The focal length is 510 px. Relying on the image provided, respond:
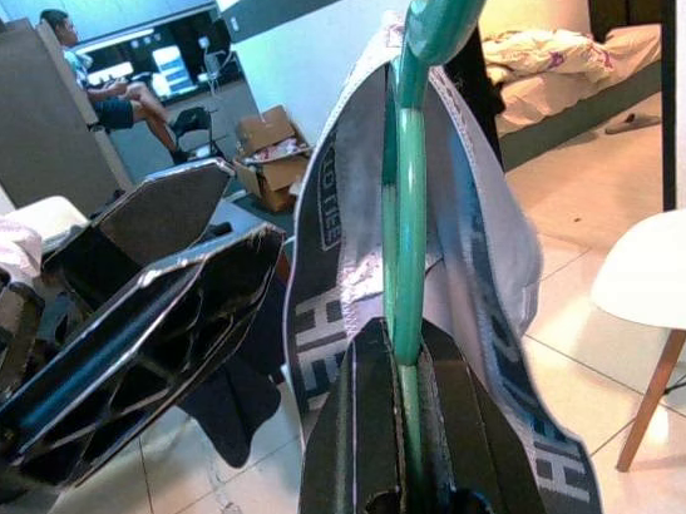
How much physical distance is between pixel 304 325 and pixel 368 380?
0.070 metres

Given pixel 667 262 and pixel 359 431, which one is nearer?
pixel 359 431

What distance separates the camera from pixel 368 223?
0.479 ft

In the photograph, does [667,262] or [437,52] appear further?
[667,262]

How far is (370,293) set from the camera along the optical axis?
14.3 cm

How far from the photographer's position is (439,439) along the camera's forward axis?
0.070m

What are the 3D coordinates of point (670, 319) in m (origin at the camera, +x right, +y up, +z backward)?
(0.492, -0.093, -0.742)

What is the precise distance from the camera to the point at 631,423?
39.66 inches

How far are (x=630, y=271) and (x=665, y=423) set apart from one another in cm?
36.1

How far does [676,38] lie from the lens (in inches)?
38.79

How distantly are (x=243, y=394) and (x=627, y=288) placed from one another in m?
0.656

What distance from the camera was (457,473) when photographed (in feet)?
0.214

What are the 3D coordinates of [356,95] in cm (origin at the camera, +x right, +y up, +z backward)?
(0.3, 3.9, -12.3)

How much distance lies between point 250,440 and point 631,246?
76.4 cm

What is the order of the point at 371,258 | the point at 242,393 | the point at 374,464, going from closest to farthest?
the point at 374,464 → the point at 371,258 → the point at 242,393

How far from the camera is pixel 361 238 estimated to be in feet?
0.480

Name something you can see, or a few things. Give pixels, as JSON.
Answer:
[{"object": "person", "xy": [98, 92]}]

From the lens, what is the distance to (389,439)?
0.227 ft
